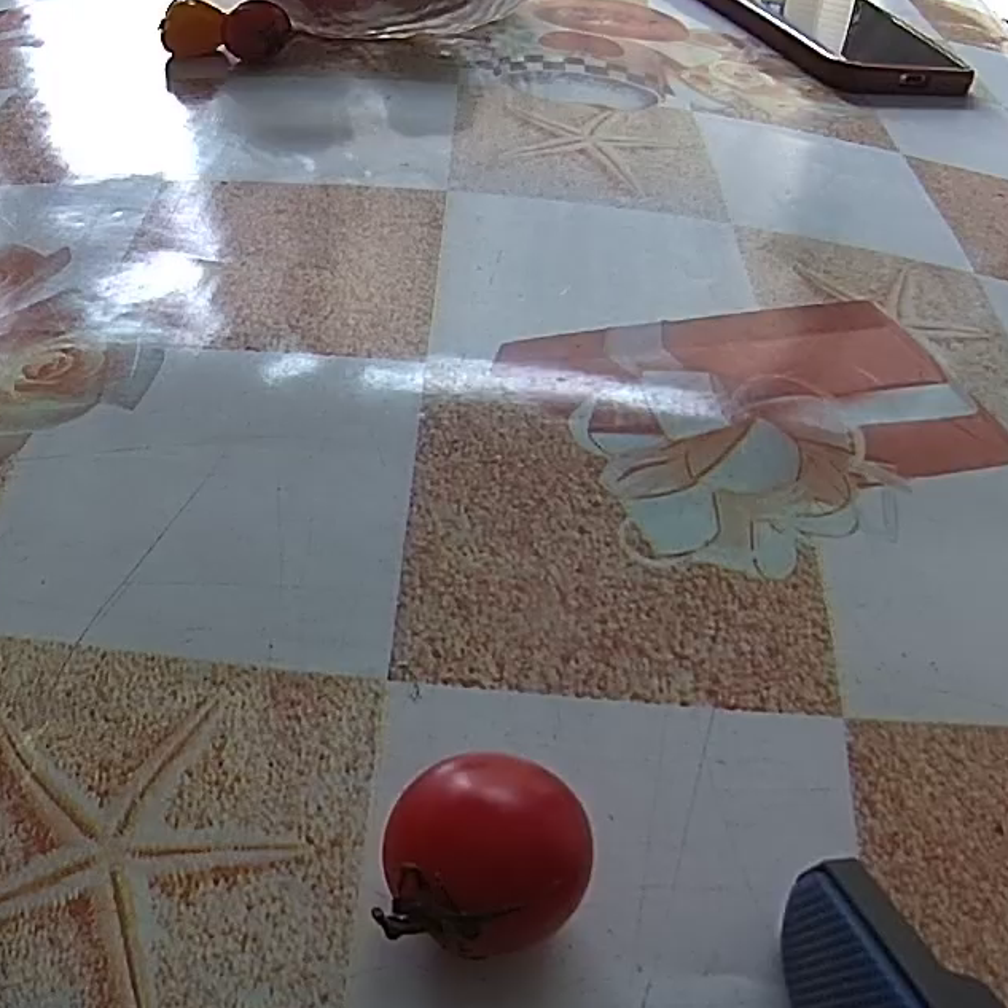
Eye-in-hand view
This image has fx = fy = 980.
how wide would u say the small red tomato at 483,844 is
Reply in plain English. Answer: The small red tomato at 483,844 is roughly 2.2 centimetres across.
Estimate depth: the dark phone. Reply in plain English. Answer: In this image, the depth of the dark phone is roughly 27.5 centimetres.
i need the depth for the small red tomato at 483,844
Reply in plain English. Answer: The small red tomato at 483,844 is at a depth of 9.8 centimetres.
